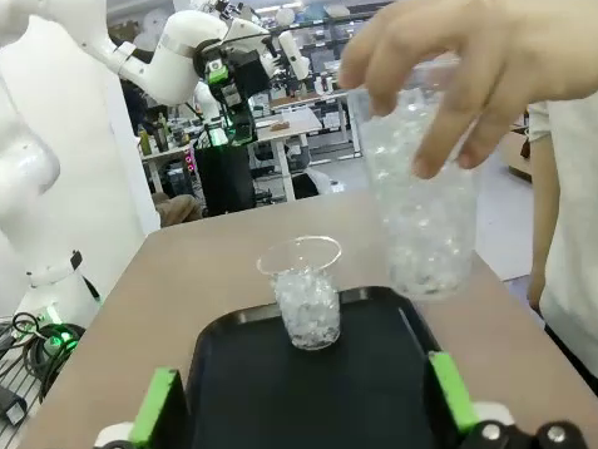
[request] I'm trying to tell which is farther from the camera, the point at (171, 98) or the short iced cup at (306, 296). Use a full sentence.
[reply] Of the point at (171, 98) and the short iced cup at (306, 296), the camera is farther from the point at (171, 98).
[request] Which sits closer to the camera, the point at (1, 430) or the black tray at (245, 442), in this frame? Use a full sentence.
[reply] For the point at (1, 430) versus the black tray at (245, 442), closer to the camera is the black tray at (245, 442).
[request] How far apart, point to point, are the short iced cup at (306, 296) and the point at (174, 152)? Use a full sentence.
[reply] The Euclidean distance from the short iced cup at (306, 296) to the point at (174, 152) measures 294.6 centimeters.
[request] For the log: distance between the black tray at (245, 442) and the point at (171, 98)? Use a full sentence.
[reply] Going straight from the black tray at (245, 442) to the point at (171, 98) covers 62.6 centimeters.
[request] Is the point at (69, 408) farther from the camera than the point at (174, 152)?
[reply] No
